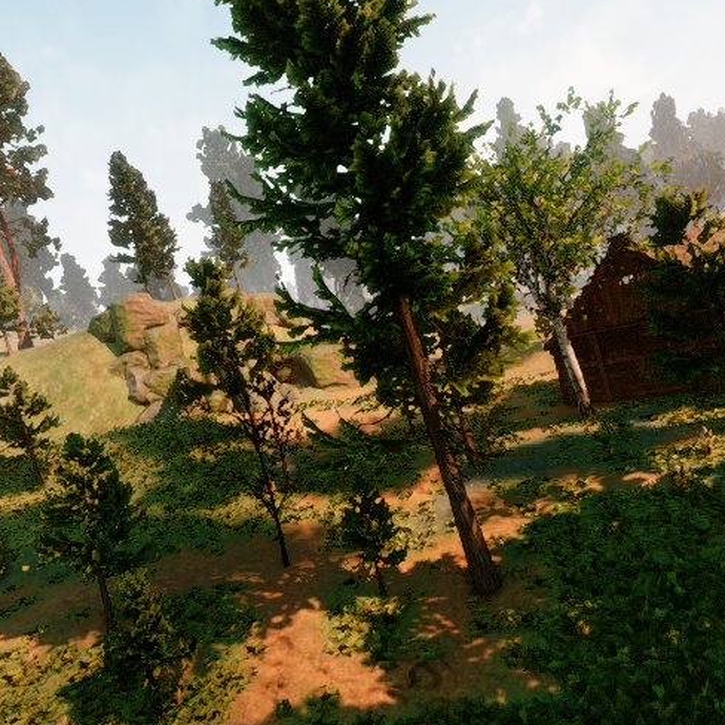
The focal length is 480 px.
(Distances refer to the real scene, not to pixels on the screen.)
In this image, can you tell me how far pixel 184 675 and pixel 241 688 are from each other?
1.91m

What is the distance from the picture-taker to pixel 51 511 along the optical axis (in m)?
14.7

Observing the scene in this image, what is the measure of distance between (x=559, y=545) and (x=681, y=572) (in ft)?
10.4

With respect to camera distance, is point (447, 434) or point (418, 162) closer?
point (418, 162)

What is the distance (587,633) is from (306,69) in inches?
572

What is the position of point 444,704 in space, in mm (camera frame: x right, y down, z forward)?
(1773, 7390, 10819)

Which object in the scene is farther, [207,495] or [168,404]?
[168,404]

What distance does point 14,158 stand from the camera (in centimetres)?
5183

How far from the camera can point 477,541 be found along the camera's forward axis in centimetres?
1384

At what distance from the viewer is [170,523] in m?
21.6

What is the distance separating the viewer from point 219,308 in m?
27.0

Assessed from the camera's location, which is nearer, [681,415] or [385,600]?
[385,600]

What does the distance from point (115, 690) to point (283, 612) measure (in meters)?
4.71

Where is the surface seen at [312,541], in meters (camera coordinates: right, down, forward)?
(-2.00, 7.05, 19.31)

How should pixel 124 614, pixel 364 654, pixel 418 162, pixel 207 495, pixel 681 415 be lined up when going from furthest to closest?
pixel 207 495 → pixel 681 415 → pixel 364 654 → pixel 124 614 → pixel 418 162

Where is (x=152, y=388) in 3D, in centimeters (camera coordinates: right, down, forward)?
(-1643, 195, 3698)

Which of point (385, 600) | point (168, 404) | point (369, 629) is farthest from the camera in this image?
point (168, 404)

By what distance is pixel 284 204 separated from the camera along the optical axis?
1296 cm

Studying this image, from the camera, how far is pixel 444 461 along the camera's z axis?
1368 cm

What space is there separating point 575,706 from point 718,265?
14.3 m

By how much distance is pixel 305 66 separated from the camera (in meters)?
10.6

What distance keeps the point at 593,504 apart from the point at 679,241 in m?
9.86

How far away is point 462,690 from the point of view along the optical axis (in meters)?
11.1
